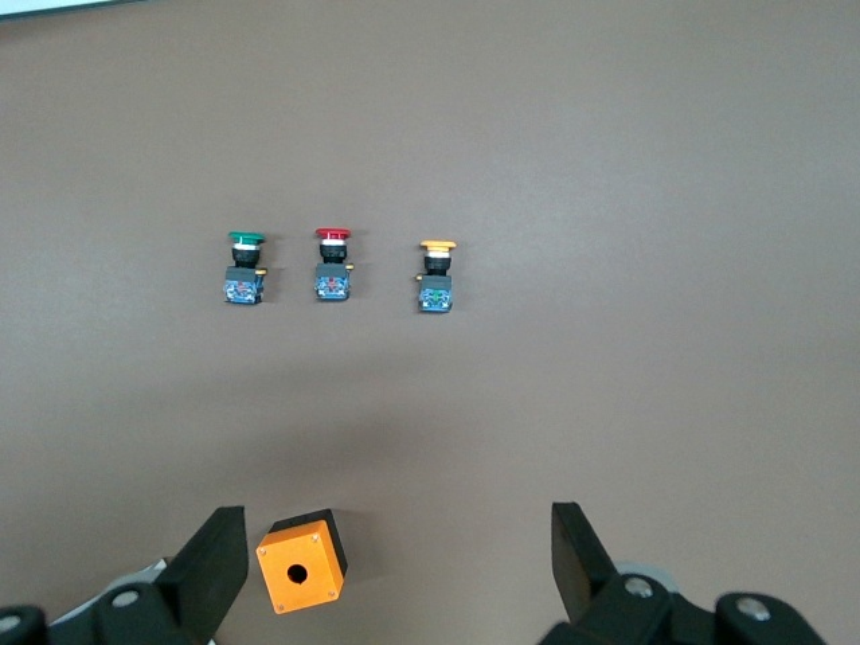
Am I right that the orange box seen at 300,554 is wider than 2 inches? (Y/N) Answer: Y
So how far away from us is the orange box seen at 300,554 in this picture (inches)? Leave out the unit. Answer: 21.9
